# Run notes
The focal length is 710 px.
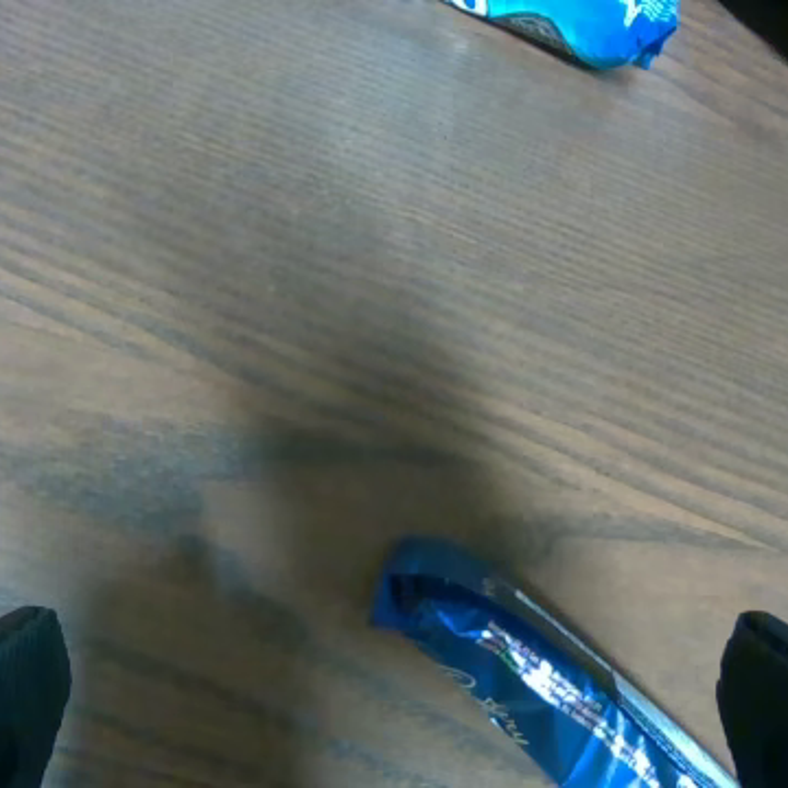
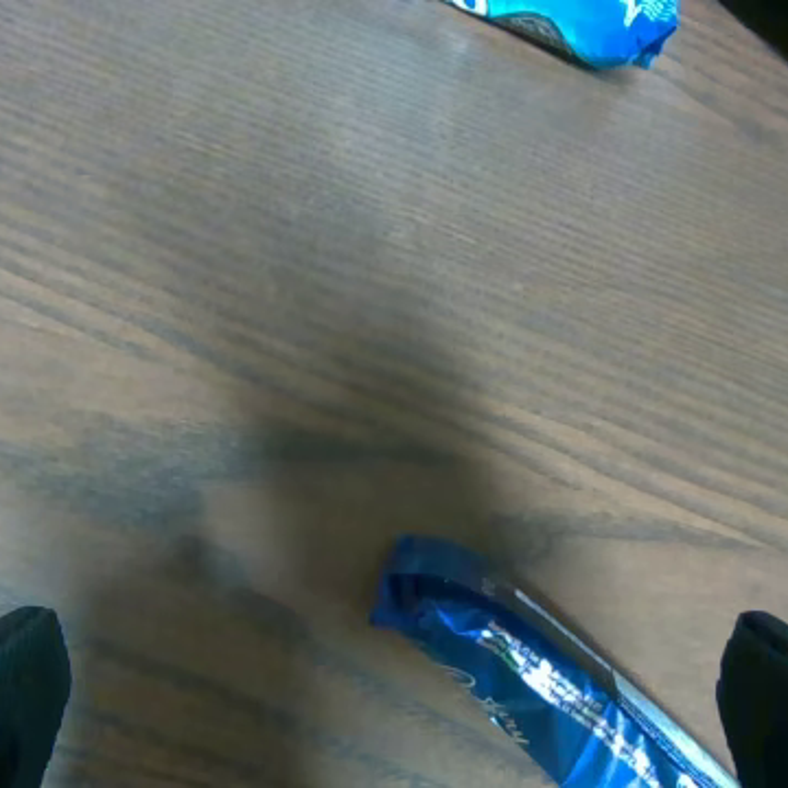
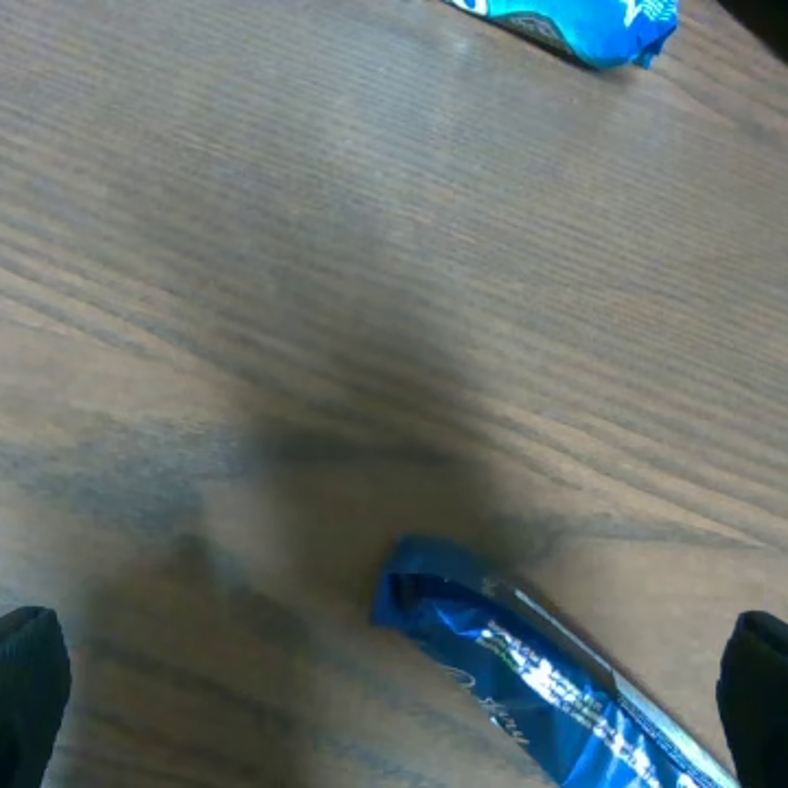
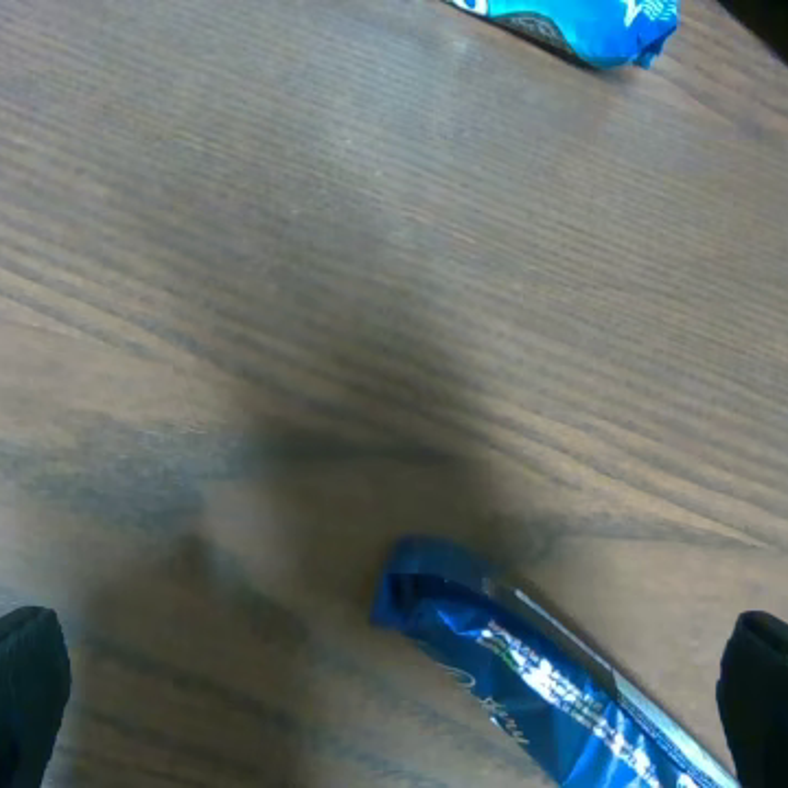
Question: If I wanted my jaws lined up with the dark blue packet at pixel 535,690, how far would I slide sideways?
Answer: 0.037 m right.

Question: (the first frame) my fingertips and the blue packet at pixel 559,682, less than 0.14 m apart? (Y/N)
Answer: Y.

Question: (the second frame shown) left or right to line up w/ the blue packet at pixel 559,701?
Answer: Right.

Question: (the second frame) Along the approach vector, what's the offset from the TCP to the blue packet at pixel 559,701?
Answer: 0.051 m.

